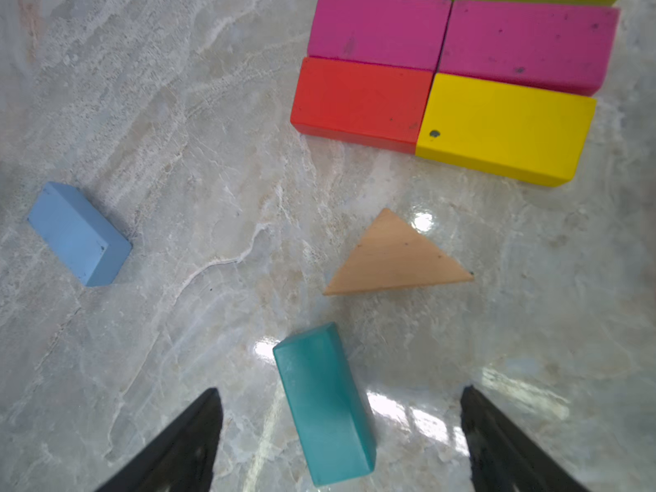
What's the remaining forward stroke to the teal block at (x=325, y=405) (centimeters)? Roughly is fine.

2

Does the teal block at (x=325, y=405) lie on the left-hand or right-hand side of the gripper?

left

